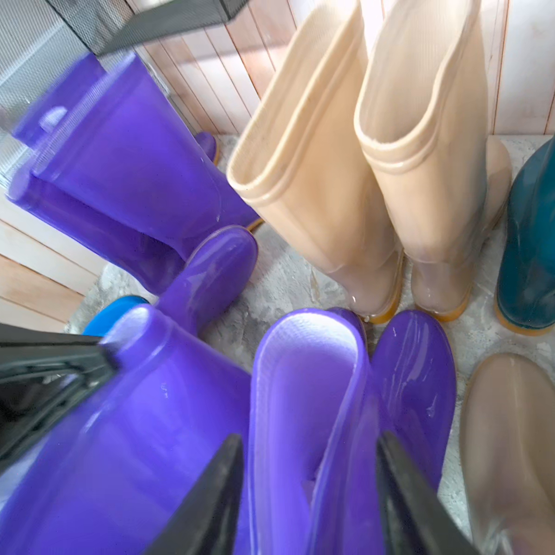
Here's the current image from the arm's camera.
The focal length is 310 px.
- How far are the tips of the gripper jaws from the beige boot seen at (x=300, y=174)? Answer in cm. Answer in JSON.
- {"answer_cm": 14.5}
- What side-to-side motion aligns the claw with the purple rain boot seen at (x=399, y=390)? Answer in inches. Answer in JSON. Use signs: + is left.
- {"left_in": -3.2}
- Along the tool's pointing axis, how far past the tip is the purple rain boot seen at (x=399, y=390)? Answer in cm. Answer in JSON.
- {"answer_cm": 15.4}
